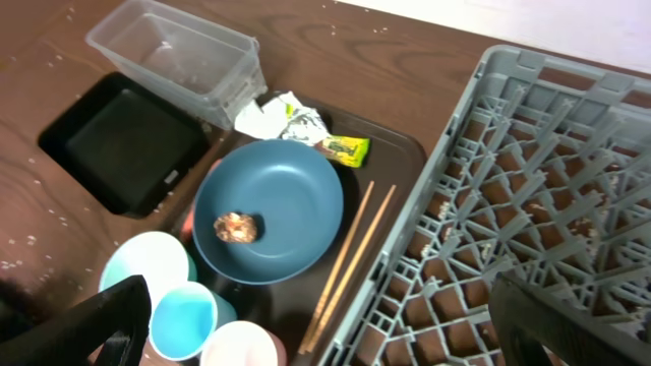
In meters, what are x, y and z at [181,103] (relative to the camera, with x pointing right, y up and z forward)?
(-0.237, 0.131, 0.554)

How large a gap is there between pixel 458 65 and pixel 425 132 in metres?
0.146

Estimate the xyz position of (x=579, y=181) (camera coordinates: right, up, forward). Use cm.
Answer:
(31.5, 0.0, 40.0)

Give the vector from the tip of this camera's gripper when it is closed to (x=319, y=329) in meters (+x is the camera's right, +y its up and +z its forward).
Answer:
(-0.003, -0.143, 0.299)

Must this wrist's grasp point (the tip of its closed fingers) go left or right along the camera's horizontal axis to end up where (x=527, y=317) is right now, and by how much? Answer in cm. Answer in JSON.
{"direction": "right", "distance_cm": 4.9}

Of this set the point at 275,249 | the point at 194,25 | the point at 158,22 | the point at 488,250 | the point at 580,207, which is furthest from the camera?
the point at 158,22

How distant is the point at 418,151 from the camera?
18.77 inches

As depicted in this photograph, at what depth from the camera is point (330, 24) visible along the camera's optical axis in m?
0.637

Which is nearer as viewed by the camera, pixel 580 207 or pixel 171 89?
pixel 580 207

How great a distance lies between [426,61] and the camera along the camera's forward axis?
56.2 cm

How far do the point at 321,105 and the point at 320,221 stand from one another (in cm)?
20.3

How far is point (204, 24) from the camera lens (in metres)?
0.555

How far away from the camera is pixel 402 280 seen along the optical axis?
402 millimetres

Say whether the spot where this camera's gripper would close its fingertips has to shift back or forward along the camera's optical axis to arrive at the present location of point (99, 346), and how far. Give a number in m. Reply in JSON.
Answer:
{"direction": "back", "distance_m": 0.022}

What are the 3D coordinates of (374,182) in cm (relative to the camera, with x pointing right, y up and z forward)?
(7.5, -0.2, 47.2)

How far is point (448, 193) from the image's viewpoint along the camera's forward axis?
0.437 meters

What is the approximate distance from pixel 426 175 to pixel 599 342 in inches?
12.09

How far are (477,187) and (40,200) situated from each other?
27.20 inches

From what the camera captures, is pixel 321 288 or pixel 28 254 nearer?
pixel 321 288

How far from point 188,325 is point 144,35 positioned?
0.572 meters

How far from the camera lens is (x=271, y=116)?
21.08 inches

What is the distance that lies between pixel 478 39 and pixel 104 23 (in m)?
0.665

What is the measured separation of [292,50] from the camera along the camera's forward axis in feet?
2.044

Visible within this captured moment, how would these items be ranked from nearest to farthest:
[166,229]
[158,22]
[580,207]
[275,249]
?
[580,207] → [275,249] → [166,229] → [158,22]

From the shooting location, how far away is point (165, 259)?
439mm

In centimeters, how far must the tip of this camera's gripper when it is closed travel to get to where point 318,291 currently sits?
34.0
